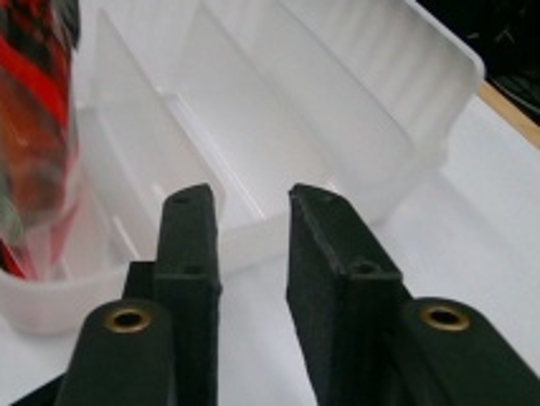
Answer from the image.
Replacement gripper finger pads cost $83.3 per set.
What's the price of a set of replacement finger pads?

$83.3 per set

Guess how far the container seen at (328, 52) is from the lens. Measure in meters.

roughly 0.291m

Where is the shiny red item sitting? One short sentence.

It's in the left end of the translucent white box.

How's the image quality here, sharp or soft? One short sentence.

The image is a bit soft and low-resolution.

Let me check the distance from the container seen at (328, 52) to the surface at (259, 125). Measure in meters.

roughly 0.055m

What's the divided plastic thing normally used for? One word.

Storage

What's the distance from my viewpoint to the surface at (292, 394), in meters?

roughly 0.231m

